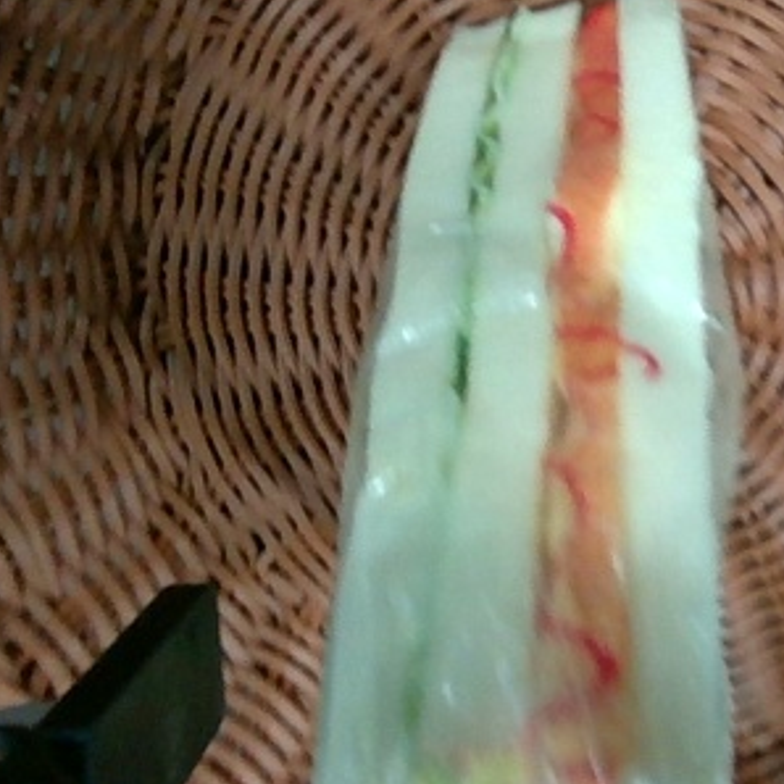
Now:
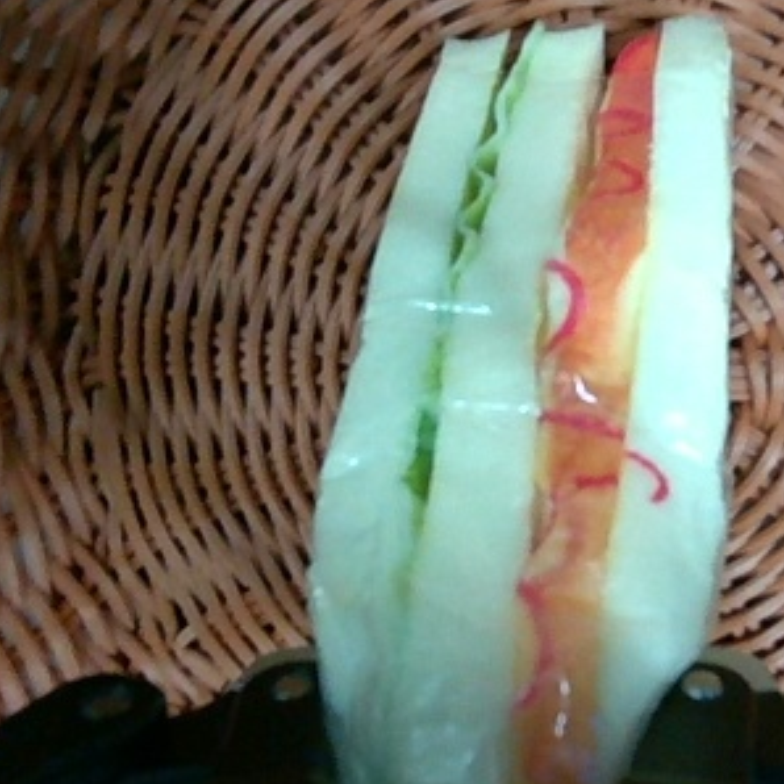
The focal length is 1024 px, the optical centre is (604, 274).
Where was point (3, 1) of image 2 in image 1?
[61, 21]
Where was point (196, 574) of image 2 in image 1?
[269, 505]
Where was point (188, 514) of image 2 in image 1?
[257, 452]
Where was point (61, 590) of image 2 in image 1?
[157, 526]
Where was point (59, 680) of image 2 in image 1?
[159, 591]
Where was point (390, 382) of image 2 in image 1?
[410, 304]
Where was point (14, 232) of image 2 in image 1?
[88, 221]
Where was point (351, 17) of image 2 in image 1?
[356, 4]
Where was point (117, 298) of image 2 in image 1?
[179, 270]
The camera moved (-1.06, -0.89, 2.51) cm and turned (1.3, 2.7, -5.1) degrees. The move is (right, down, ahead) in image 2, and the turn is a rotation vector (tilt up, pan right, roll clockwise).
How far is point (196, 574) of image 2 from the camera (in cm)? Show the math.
Match in image 1: (269, 505)
Lens distortion: small
With the camera's turn undone = (269, 505) rotated by (-1.3, -2.7, 5.1) degrees = (192, 500)
Disparity in y = 500 − 574 = -74 px
Pixels from centre = 500 − 274 = 226 px
Depth = (focal length × move down − pixels from centre × move ahead) / disparity = (1024 × (-0.89) − 226 × 2.51) / (-74) = (-911.36 − 567.26) / (-74) = -1478.62 / (-74) = 20.0 cm
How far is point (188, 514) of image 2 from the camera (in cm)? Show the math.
Match in image 1: (257, 452)
Lens distortion: small
With the camera's turn undone = (257, 452) rotated by (-1.3, -2.7, 5.1) degrees = (185, 445)
Disparity in y = 445 − 514 = -69 px
Pixels from centre = 445 − 274 = 171 px
Depth = (focal length × move down − pixels from centre × move ahead) / disparity = (1024 × (-0.89) − 171 × 2.51) / (-69) = (-911.36 − 429.21) / (-69) = -1340.57 / (-69) = 19.4 cm
